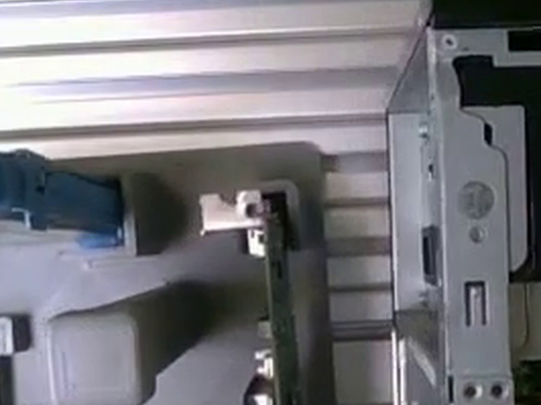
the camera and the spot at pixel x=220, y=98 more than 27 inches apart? Nope.
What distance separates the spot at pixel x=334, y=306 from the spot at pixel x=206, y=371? ~6.7 centimetres.
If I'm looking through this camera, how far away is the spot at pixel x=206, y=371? ~37.2 centimetres.
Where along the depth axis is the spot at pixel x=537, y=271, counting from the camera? ~20.5 centimetres.
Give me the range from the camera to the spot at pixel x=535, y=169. ~20.5 centimetres.
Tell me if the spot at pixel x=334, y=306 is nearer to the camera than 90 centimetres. Yep.
